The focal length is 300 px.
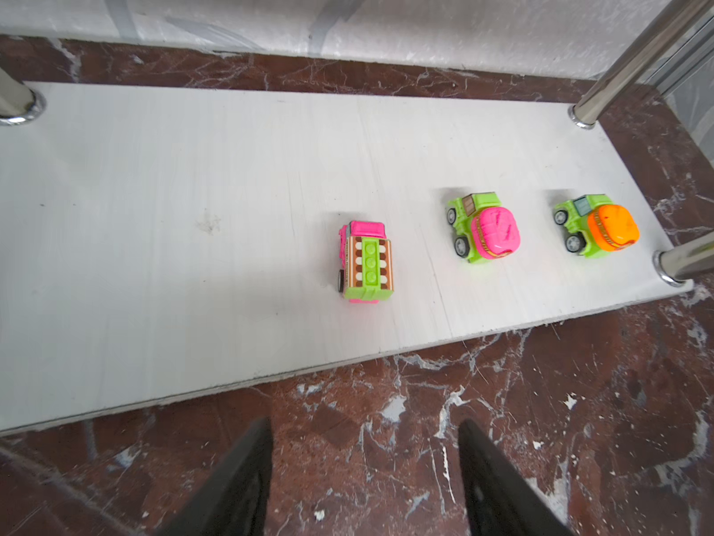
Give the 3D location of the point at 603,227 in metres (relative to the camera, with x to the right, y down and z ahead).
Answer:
(0.172, -0.026, 0.203)

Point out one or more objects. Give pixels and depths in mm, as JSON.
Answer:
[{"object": "pink truck", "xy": [367, 262], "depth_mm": 158}, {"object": "shelf", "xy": [151, 186], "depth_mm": 191}]

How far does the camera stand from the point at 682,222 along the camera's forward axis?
366mm

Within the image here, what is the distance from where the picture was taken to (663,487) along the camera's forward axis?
0.776 feet

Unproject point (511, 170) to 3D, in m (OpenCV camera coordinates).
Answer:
(0.133, -0.078, 0.253)

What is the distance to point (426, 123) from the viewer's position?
255mm

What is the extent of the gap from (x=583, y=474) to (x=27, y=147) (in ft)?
1.430

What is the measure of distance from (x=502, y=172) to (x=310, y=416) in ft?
0.776

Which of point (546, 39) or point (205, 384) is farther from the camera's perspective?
point (546, 39)

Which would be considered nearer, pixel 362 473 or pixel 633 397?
pixel 362 473

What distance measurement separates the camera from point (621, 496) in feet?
0.750

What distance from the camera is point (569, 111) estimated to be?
298mm

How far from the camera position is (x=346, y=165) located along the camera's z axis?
22.3 cm

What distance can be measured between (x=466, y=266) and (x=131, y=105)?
251 mm

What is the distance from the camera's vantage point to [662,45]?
23.0cm

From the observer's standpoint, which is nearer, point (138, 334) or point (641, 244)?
point (138, 334)

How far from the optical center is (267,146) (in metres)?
0.217
